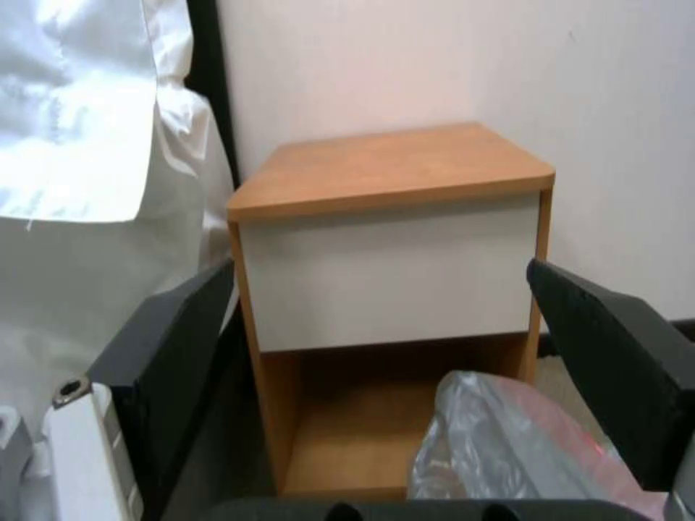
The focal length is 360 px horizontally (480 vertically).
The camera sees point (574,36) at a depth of 64 cm.
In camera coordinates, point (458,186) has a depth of 39 cm.
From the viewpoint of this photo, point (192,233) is 31 cm away.
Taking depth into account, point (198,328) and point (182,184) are 20 cm apart.
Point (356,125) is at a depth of 70 cm.
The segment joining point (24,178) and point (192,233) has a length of 15 cm.
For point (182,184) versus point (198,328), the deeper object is point (182,184).
